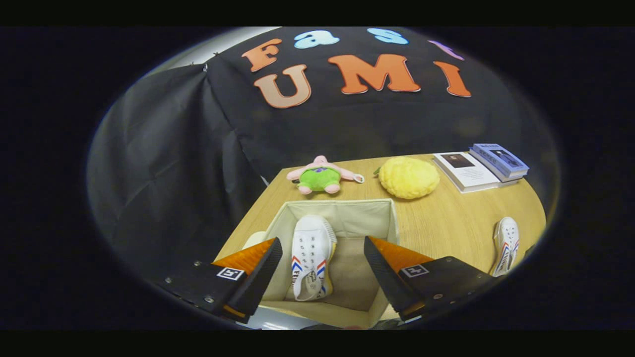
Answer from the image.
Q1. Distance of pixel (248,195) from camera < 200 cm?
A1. yes

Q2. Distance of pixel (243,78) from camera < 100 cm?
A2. yes

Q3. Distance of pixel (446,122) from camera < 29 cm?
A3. no

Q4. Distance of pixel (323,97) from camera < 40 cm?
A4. no

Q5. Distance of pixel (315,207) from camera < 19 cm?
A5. no

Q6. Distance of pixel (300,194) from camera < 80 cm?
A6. yes

